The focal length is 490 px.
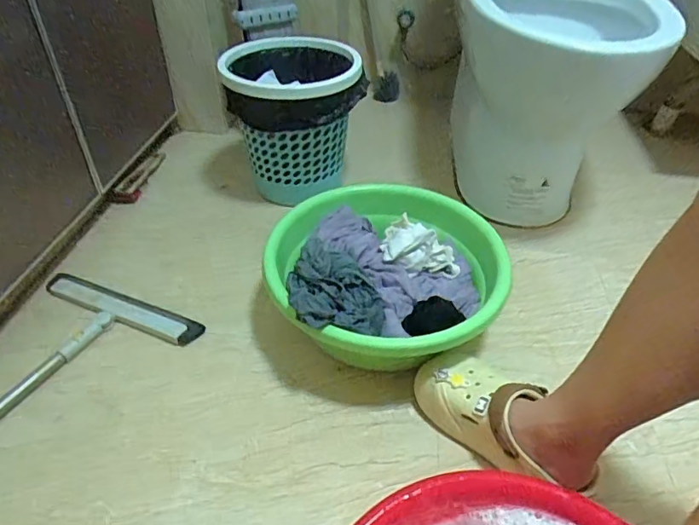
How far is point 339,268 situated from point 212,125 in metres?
0.668

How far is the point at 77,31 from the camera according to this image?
3.078ft

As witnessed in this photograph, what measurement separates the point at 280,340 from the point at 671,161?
3.897ft

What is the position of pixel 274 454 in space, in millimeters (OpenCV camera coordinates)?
(-97, 248, 631)

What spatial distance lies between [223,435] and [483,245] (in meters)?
0.485

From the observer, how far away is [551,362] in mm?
754

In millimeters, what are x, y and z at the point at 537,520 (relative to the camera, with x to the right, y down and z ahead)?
(184, 253, 479)

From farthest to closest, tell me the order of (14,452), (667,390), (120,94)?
(120,94) > (14,452) > (667,390)

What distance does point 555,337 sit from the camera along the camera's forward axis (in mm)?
787

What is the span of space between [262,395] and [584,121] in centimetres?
76.4

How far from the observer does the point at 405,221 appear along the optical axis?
72.4cm

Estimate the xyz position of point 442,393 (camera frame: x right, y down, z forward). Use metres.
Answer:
(0.123, 0.173, 0.646)

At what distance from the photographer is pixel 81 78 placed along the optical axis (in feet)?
3.301

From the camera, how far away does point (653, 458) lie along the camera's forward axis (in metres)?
0.646

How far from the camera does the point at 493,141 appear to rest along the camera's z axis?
3.184 feet

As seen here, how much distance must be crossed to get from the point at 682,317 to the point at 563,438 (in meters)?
0.189

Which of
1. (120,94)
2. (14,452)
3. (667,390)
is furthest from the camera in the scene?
(120,94)

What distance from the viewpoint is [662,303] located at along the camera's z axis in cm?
43.9

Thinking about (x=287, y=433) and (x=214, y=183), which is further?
(x=214, y=183)

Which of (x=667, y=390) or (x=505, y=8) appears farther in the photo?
(x=505, y=8)

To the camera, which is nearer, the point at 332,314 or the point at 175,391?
the point at 332,314

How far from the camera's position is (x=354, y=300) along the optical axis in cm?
66.5

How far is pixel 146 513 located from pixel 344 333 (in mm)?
315
